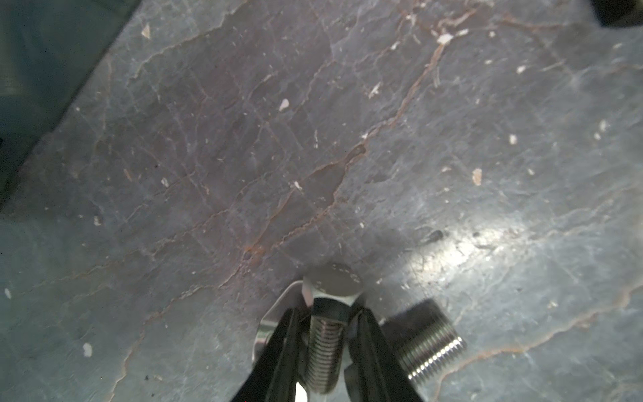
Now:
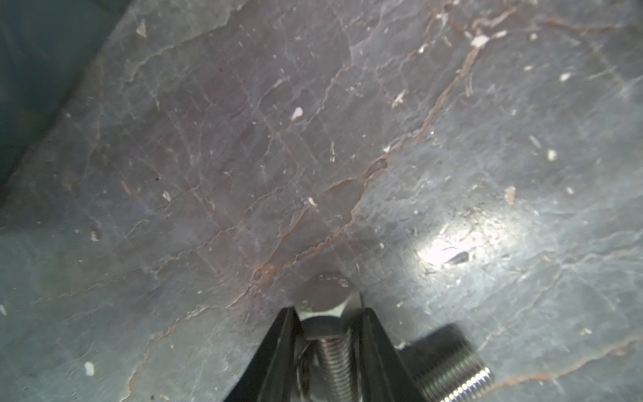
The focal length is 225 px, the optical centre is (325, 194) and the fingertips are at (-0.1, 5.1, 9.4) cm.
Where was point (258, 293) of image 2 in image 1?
[247, 272]
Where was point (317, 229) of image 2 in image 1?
[302, 211]
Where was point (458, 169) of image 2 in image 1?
[429, 153]
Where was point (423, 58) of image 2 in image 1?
[396, 54]
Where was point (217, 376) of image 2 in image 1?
[209, 354]
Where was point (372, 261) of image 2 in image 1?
[353, 240]
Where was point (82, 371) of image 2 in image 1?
[80, 353]
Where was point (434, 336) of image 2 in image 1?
[412, 312]
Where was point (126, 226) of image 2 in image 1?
[127, 211]
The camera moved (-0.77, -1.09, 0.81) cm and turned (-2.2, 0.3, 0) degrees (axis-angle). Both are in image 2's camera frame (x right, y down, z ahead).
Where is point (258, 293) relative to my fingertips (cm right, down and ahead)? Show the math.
In image 1: (247, 272)
Lens distortion: small
With the camera's turn undone = (247, 272) rotated by (2.2, -0.3, 0) degrees = (247, 263)
Disparity in y = 263 − 293 = -30 px
Pixels from centre = 263 − 194 = 69 px
Depth = (focal length × move down − pixels from centre × move ahead) / disparity = (225 × (-1.09) − 69 × 0.81) / (-30) = (-245.25 − 55.89) / (-30) = -301.14 / (-30) = 10.0 cm
Right of the camera ≈ -3.0 cm
Down from the camera ≈ 4.1 cm
From the fingertips = (right, down, depth) − fingertips = (-3.0, 4.1, 10.0) − (-0.1, 5.1, 9.4) = (-2.9, -1.0, 0.6) cm
Would the fingertips close on that exact spot? maybe
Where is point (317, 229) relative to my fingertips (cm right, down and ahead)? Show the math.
In image 1: (302, 211)
Lens distortion: small
With the camera's turn undone = (302, 211) rotated by (2.2, -0.3, 0) degrees = (301, 202)
Disparity in y = 202 − 229 = -27 px
Pixels from centre = 202 − 194 = 8 px
Depth = (focal length × move down − pixels from centre × move ahead) / disparity = (225 × (-1.09) − 8 × 0.81) / (-27) = (-245.25 − 6.48) / (-27) = -251.73 / (-27) = 9.3 cm
Right of the camera = (x − centre x) × depth / focal length = (317 − 325) × 9.3 / 225 = -0.3 cm
Down from the camera = (y − centre y) × depth / focal length = (229 − 194) × 9.3 / 225 = 1.4 cm
From the fingertips = (right, down, depth) − fingertips = (-0.3, 1.4, 9.3) − (-0.1, 5.1, 9.4) = (-0.2, -3.7, -0.1) cm
Would the fingertips close on that exact spot? no
